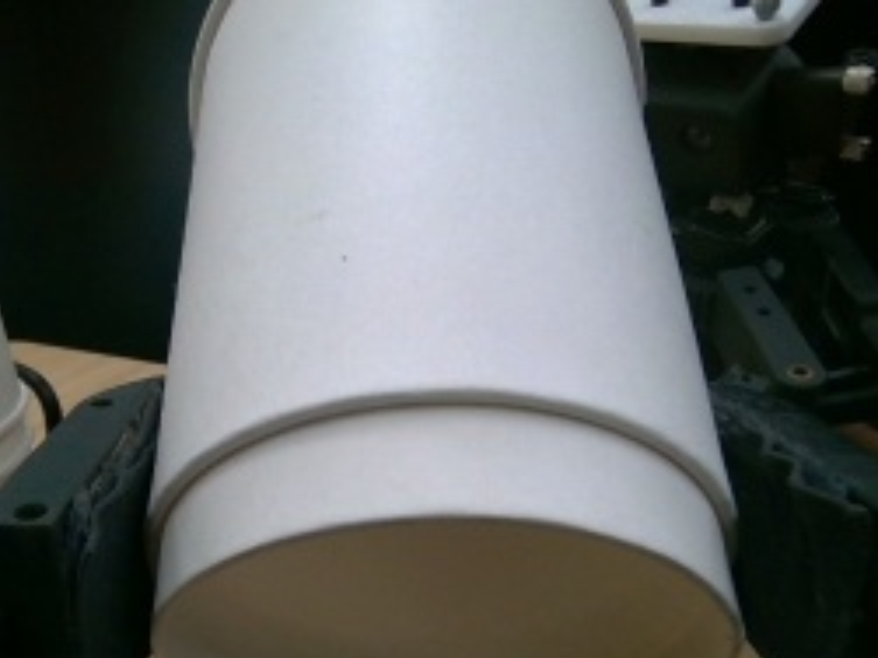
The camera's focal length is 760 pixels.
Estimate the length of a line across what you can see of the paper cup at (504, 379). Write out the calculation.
Real span ≈ 5.7 cm
Opposite edges: (169, 379), (701, 379)
Span in the image = 701 - 169 = 532 px
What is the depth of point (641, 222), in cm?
8.6
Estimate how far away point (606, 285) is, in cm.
7.7
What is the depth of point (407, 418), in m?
0.066
